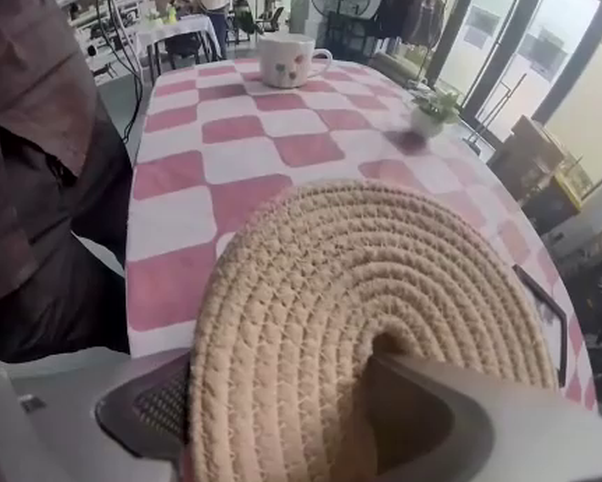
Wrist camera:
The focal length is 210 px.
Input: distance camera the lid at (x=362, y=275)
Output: 74mm
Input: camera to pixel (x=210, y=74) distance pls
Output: 367mm
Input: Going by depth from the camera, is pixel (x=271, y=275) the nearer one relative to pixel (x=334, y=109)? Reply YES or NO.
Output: YES
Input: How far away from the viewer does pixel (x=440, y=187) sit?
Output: 267mm
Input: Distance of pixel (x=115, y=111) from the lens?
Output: 1753mm
